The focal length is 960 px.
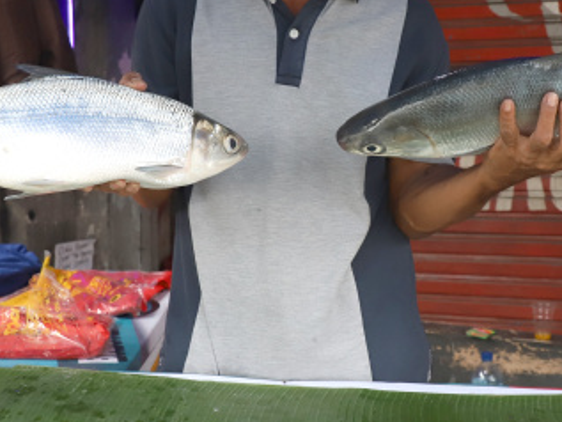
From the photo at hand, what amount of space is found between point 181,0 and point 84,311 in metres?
1.67

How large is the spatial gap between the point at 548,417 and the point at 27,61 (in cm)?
342

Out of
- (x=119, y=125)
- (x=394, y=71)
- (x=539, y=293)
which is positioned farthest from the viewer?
(x=539, y=293)

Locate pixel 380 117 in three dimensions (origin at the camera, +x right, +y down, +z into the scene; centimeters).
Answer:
(24, -22, 228)

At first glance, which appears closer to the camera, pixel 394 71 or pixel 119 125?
pixel 119 125

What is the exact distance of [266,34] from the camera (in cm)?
275

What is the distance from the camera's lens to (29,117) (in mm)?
2137

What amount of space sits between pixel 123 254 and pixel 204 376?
13.6 feet

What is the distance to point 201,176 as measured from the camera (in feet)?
7.44

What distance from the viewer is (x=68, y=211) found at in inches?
239

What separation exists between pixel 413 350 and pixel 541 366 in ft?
11.9

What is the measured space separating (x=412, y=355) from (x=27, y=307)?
1772 millimetres

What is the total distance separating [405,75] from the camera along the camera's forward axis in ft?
9.03

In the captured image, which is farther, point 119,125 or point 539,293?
point 539,293

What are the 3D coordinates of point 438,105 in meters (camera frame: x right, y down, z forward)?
(0.37, -0.25, 2.24)

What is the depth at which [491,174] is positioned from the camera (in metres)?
2.35

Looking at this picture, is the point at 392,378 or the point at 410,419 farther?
the point at 392,378

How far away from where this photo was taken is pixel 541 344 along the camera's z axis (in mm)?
6420

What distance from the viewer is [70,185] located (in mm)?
2157

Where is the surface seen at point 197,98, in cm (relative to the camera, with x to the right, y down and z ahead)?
(-24, -33, 279)

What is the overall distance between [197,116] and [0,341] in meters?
1.95

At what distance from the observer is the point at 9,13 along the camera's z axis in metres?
4.73

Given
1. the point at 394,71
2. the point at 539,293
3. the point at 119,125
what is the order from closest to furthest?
the point at 119,125 → the point at 394,71 → the point at 539,293
